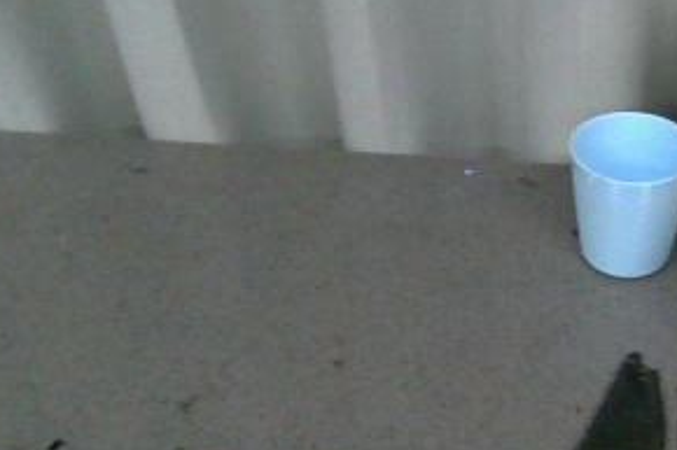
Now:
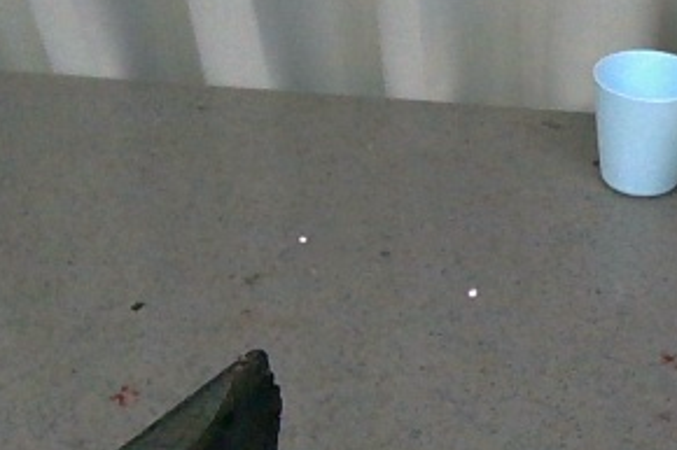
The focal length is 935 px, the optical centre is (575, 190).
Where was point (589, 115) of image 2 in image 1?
[568, 172]
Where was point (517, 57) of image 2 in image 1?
[486, 104]
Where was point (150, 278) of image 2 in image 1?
[71, 405]
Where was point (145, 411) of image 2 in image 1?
out of view
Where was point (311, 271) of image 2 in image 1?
[254, 390]
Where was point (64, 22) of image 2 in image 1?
out of view
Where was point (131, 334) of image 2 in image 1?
out of view
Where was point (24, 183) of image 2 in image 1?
out of view
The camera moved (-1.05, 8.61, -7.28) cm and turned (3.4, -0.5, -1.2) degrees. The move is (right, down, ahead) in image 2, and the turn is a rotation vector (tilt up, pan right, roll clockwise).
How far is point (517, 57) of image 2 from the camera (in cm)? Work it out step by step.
In image 1: (486, 104)
Lens distortion: small
Corrected for the turn = (486, 104) rotated by (-3.4, 0.5, 1.2) degrees = (496, 158)
Disparity in y = 158 − 57 = 101 px
Pixels from centre = 158 − 190 = -32 px
Depth = (focal length × move down − pixels from centre × move ahead) ÷ disparity = (935 × 8.61 − (-32) × (-7.28)) ÷ 101 = (8050.35 − 232.96) ÷ 101 = 7817.39 ÷ 101 = 77.4 cm
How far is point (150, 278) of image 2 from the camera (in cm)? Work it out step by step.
In image 1: (71, 405)
Lens distortion: small
Corrected for the turn = (71, 405) rotated by (-3.4, 0.5, 1.2) degrees = (69, 452)
Disparity in y = 452 − 278 = 174 px
Pixels from centre = 452 − 190 = 262 px
Depth = (focal length × move down − pixels from centre × move ahead) ÷ disparity = (935 × 8.61 − 262 × (-7.28)) ÷ 174 = (8050.35 − (-1907.36)) ÷ 174 = 9957.71 ÷ 174 = 57.2 cm
